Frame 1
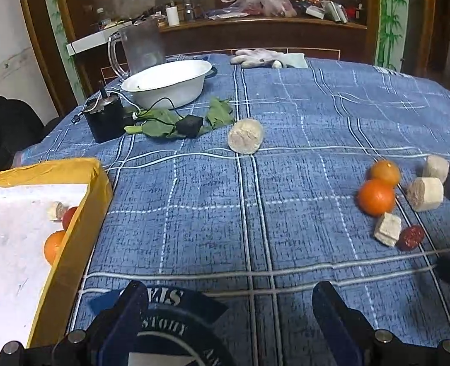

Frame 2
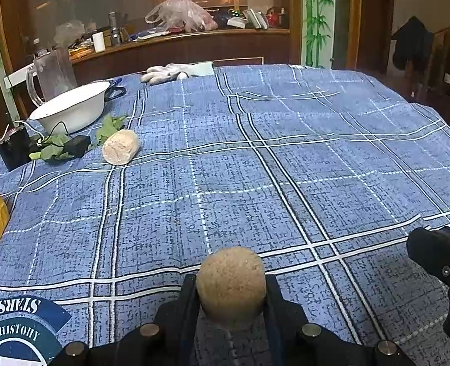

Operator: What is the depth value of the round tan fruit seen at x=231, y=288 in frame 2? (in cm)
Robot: 9.2 centimeters
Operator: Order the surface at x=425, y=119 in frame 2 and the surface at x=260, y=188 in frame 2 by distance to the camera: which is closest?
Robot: the surface at x=260, y=188 in frame 2
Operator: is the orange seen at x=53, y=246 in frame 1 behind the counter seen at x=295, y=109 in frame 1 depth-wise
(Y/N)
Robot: N
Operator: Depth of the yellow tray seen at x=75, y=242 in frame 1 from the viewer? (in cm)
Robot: 17.4 centimeters
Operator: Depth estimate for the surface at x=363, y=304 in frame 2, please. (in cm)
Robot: 12.7 centimeters
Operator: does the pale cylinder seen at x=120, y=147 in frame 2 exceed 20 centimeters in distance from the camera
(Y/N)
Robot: Y
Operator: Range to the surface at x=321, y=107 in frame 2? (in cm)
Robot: 36.9 centimeters
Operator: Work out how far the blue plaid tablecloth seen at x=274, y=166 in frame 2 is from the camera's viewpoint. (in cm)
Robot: 24.6 centimeters
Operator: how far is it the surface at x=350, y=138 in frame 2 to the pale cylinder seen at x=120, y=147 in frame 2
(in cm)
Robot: 27.2 centimeters
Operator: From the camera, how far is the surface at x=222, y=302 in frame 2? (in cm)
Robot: 9.0 centimeters
